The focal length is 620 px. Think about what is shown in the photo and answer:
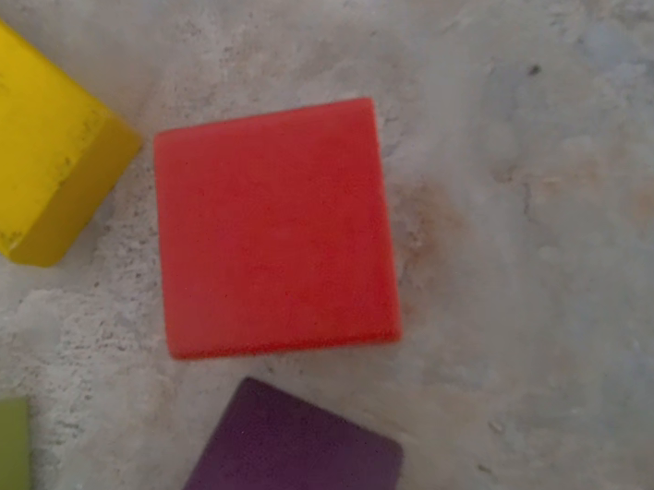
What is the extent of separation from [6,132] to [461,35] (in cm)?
8.1

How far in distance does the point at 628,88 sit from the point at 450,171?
0.031 metres

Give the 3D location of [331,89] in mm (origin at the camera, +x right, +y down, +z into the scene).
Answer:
(0, -26, 111)

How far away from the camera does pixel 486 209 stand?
0.106 m

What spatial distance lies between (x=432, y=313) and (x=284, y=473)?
0.111 feet

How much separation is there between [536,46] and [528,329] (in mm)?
44

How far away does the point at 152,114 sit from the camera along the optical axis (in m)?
0.114

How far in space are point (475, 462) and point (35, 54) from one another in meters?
0.097

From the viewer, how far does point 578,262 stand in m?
0.104

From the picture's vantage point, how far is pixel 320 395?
10.7cm

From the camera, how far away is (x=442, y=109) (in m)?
0.108

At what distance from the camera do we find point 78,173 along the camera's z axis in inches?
3.98

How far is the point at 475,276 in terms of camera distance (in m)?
0.106

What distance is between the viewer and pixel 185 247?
8.1cm

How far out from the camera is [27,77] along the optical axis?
0.334 feet

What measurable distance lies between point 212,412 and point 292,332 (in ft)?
0.125

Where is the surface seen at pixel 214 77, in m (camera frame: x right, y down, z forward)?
(-0.022, -0.029, 0.113)

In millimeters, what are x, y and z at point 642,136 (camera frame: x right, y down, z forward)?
(49, -17, 105)
